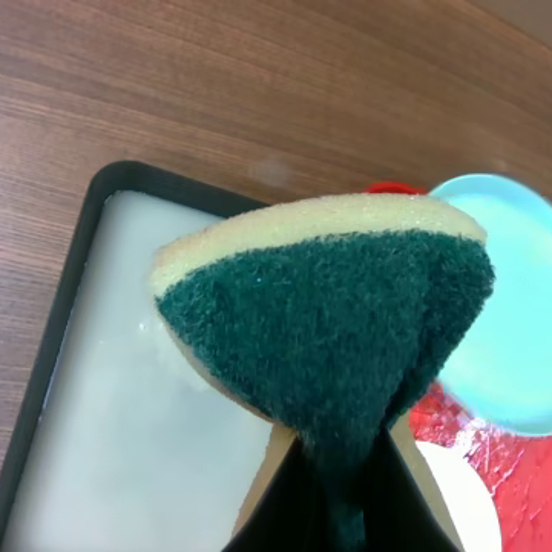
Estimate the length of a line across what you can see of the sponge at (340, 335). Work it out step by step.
Physical size ≈ 4.7 cm
Opposite edges: (248, 409), (477, 226)
Size in the image = √((477 - 248)² + (409 - 226)²) = 293 px
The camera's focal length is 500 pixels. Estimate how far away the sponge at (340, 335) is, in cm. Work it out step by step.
Distance = focal length · physical size / size in the image = 500 · 4.7 / 293 = 8.0 cm
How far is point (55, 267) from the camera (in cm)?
32.3
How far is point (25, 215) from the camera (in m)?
0.320
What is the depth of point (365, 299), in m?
0.077
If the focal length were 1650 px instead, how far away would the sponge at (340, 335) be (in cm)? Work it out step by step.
Distance = focal length · physical size / size in the image = 1650 · 4.7 / 293 = 26.5 cm
